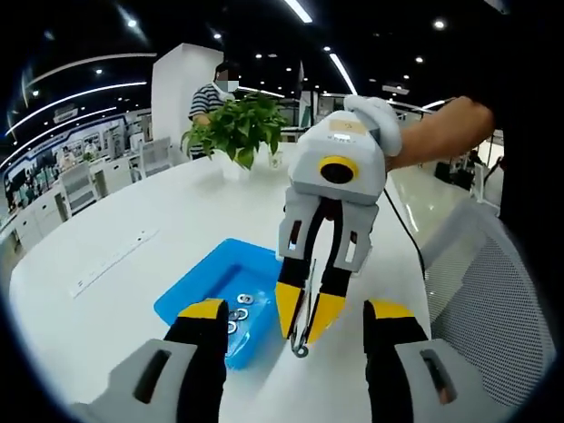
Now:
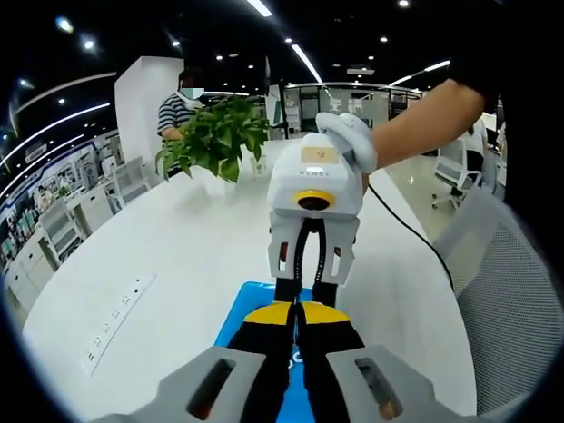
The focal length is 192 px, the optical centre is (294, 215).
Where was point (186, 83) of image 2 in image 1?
[221, 76]
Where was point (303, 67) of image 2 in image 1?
[340, 77]
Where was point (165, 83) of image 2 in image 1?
[203, 73]
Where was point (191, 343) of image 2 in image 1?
[170, 284]
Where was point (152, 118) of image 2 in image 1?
[185, 103]
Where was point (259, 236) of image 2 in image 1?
[257, 215]
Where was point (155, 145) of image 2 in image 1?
[185, 128]
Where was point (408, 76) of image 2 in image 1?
[440, 101]
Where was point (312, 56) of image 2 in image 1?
[350, 68]
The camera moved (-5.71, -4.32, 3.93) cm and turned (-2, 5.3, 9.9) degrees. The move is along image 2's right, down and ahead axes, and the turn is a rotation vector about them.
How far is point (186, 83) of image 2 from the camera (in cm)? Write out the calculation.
Match in image 1: (221, 76)
Lens distortion: too large to triangulate
Depth by eye ~ 100.3 cm
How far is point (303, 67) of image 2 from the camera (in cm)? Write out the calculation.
Match in image 1: (340, 77)
Lens distortion: too large to triangulate
Depth by eye ~ 409.0 cm
